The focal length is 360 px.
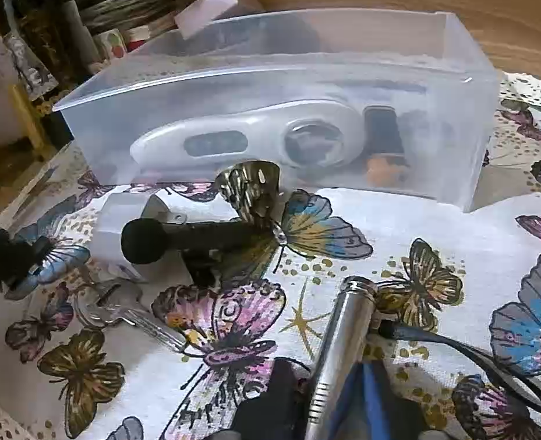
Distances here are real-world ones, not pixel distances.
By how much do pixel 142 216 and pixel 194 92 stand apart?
0.07 m

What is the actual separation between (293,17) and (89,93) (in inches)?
6.77

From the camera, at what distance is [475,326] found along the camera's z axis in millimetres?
120

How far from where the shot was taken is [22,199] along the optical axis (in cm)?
29.0

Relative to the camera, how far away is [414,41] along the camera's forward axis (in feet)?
0.87

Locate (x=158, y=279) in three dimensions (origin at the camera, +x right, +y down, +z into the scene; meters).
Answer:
(-0.056, 0.028, 0.172)

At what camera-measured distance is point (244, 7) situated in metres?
0.33

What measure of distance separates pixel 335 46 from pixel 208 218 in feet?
0.68

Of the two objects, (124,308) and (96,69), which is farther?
(96,69)

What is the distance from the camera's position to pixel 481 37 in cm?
30.9

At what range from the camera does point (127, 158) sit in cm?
22.6

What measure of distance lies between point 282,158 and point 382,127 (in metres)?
0.06

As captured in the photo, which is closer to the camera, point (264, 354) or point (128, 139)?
point (264, 354)

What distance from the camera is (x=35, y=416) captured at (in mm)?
124

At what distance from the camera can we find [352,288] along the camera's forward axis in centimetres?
13.1

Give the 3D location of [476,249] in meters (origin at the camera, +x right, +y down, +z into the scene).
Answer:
(0.096, 0.011, 0.148)

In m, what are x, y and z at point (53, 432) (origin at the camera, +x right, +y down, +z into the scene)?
(-0.102, 0.086, 0.118)

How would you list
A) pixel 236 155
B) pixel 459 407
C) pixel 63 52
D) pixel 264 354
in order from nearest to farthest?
1. pixel 459 407
2. pixel 264 354
3. pixel 236 155
4. pixel 63 52

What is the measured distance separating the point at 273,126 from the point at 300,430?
0.14 meters

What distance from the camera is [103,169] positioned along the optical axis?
239mm

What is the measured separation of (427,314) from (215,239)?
9.8cm

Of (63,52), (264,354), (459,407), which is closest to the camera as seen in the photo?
(459,407)

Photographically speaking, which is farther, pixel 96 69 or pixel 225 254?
pixel 96 69
